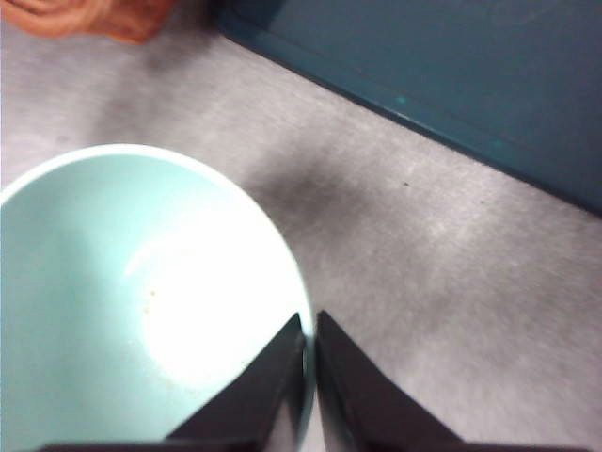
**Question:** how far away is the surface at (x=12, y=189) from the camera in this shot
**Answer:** roughly 12 cm

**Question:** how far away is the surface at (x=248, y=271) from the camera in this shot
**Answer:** roughly 16 cm

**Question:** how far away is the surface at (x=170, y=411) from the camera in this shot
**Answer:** roughly 16 cm

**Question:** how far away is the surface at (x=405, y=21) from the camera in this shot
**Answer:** roughly 21 cm

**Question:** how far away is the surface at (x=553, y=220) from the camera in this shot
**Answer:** roughly 18 cm

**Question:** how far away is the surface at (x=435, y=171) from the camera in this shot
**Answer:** roughly 20 cm

